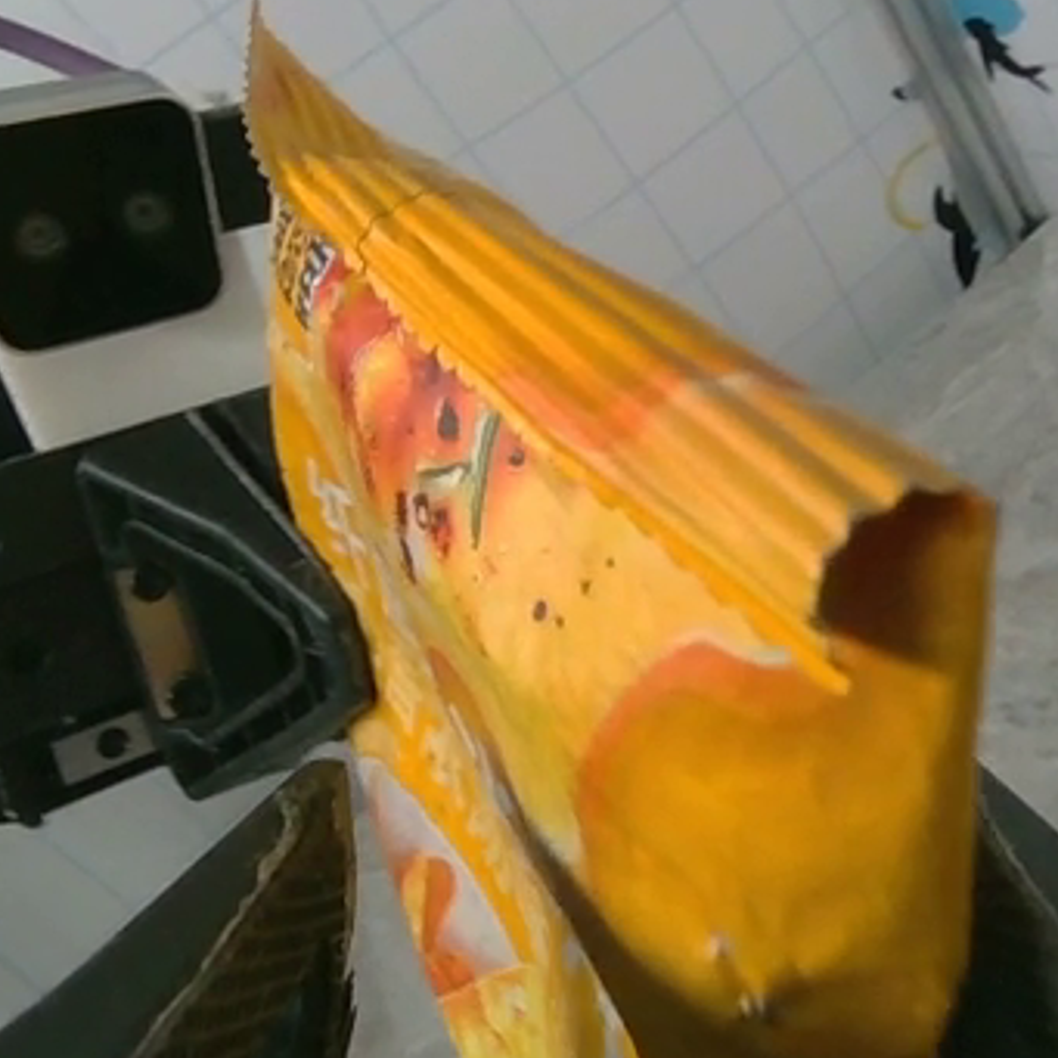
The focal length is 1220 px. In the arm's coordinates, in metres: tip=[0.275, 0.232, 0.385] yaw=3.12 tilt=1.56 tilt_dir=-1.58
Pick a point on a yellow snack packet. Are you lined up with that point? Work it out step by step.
Yellow snack packet: at (671, 606)
Going straight down, the gripper lands at: (636, 817)
Offset right in the image ≈ 0.018 m
Offset up in the image ≈ -0.015 m (measured in the arm's xy plane; from this camera angle, the point appears above the landing spot)
Image right, in the arm's axes = (cos(yaw), sin(yaw)) = (cos(3.12), sin(3.12)) = (-1.000, 0.022)
Image up, in the arm's axes = (-sin(yaw), cos(yaw)) = (-0.022, -1.000)
Move = offset right × image right + offset up × image up = 0.018 × (-1.000, 0.022) + (-0.015) × (-0.022, -1.000) = (-0.018, 0.015) m
Target = tip + move = (0.275, 0.232) + (-0.018, 0.015) = (0.257, 0.247) m
Length of the move = √((-0.018)² + 0.015²) = 0.023 m
Lined up (within 0.02 m)? 0.023 ≥ 0.02, so no
